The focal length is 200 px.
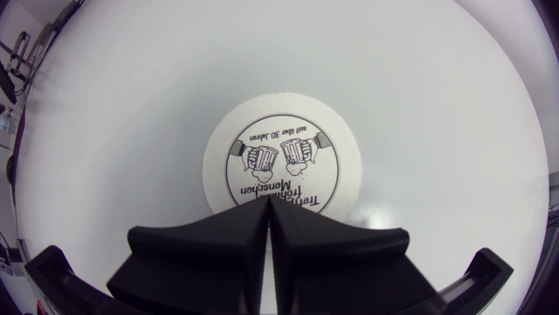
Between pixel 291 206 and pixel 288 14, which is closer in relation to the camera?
pixel 291 206

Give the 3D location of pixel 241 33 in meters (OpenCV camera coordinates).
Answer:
(-0.025, -0.092, 0.142)

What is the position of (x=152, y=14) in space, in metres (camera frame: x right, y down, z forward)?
(-0.148, -0.164, 0.171)

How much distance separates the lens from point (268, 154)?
0.148 m

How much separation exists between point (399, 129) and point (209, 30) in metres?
0.171

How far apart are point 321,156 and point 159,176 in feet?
0.390

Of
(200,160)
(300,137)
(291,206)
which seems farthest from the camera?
(300,137)

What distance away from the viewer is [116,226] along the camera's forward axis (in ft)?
0.394

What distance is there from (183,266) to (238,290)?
0.021 metres

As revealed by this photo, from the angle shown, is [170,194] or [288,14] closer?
[170,194]

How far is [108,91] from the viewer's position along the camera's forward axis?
0.498 feet

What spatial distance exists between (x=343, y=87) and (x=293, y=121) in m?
0.047

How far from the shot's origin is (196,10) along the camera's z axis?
0.158 meters

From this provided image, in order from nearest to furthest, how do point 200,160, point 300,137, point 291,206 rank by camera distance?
point 291,206
point 200,160
point 300,137

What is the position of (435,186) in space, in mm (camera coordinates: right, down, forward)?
(112, 27, 100)

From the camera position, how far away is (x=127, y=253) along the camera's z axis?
0.114m

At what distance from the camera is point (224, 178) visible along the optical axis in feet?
0.492

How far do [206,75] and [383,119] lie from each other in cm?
12.9

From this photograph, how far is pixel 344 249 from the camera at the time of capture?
0.053 metres

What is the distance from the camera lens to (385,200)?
0.104 metres

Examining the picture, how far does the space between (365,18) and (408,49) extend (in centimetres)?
4.6

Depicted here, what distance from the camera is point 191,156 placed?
0.124 m
